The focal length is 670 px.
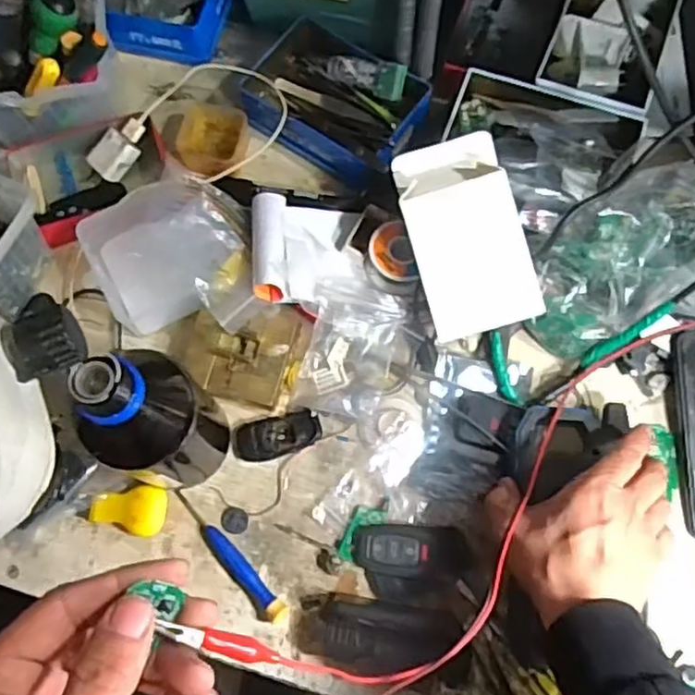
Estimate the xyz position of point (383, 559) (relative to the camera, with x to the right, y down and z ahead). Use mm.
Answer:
(26, 157, 494)

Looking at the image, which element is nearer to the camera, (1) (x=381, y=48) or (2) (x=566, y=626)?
(2) (x=566, y=626)

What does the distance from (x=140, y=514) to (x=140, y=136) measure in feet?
1.060

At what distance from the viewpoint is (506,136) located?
573 mm

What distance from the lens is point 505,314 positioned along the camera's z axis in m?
0.507

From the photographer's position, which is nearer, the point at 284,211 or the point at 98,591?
the point at 98,591

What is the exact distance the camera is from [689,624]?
48.6 centimetres

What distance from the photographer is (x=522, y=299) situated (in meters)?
0.502

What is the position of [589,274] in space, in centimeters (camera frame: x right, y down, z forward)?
(18.3, -5.5, 50.8)

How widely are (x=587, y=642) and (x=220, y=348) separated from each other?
1.074ft

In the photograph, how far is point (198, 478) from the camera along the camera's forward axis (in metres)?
0.523

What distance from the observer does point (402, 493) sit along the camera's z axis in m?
0.519

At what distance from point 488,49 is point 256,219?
280 millimetres

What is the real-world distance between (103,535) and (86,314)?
0.185m

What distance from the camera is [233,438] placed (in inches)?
20.86

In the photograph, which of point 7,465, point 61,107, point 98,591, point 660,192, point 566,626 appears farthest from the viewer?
point 61,107

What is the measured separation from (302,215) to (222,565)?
0.282 m

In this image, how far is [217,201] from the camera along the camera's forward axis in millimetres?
541

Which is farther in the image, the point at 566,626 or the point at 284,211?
the point at 284,211

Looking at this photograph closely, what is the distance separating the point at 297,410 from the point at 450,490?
0.443 ft

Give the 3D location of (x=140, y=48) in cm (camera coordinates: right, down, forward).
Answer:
(-19.0, -27.4, 62.1)

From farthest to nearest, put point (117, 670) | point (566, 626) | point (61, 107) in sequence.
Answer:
point (61, 107) → point (566, 626) → point (117, 670)

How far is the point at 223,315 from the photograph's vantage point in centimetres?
50.3
